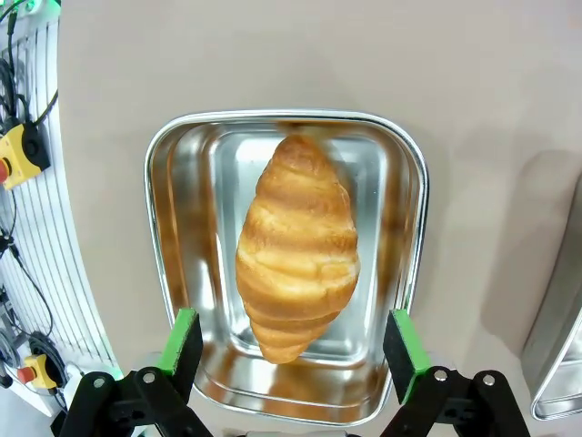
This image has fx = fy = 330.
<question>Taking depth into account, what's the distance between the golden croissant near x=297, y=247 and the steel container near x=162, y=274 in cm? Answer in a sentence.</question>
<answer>My estimate is 7.3 cm.</answer>
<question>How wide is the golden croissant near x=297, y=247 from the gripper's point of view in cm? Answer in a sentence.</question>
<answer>My estimate is 6.3 cm.</answer>
